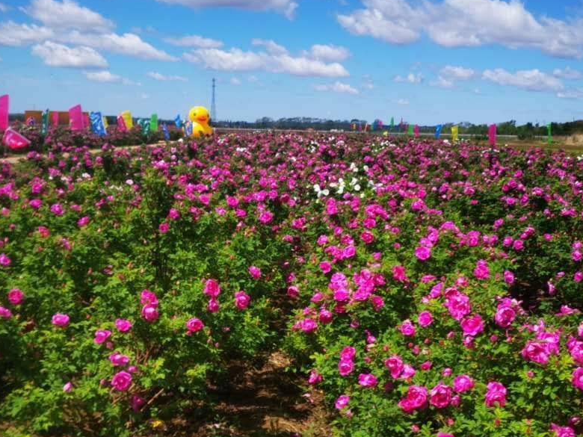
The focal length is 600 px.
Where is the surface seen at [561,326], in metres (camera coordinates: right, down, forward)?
(1.82, 0.73, 3.99)

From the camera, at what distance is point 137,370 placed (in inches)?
132

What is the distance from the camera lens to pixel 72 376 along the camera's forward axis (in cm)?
337

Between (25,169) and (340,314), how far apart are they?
8410 millimetres

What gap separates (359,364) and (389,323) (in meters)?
0.68

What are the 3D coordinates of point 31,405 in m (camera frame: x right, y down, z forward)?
(-1.37, 0.99, 3.09)

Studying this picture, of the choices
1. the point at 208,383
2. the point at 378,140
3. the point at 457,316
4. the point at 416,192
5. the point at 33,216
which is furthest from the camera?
the point at 378,140

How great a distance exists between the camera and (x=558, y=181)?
347 inches

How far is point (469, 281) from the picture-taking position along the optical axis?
3.72m

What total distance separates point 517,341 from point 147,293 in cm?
213

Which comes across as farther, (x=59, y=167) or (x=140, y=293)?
(x=59, y=167)

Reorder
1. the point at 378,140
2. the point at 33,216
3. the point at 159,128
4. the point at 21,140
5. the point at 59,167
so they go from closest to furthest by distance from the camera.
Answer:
1. the point at 33,216
2. the point at 59,167
3. the point at 21,140
4. the point at 378,140
5. the point at 159,128

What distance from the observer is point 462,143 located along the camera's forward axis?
18211 mm

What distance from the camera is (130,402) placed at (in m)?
3.52

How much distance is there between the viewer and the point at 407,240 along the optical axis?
5.46 m

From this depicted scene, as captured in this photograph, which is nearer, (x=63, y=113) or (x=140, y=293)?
(x=140, y=293)

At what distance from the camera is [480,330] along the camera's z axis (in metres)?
2.90

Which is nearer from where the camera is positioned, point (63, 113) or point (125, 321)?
point (125, 321)

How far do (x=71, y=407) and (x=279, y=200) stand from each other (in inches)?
177

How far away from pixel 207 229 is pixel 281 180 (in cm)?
350

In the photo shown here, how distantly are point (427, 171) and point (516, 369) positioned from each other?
832cm

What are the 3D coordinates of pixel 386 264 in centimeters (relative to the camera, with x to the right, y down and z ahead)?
(66, 32, 411)

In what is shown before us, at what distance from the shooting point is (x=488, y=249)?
16.3 feet
